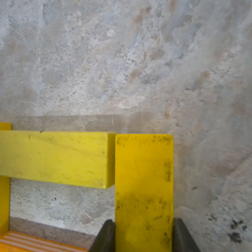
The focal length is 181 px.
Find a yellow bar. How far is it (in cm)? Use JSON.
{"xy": [144, 170], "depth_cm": 8.7}
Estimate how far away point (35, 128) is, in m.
0.135
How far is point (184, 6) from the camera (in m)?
0.106
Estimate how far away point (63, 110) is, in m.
0.130
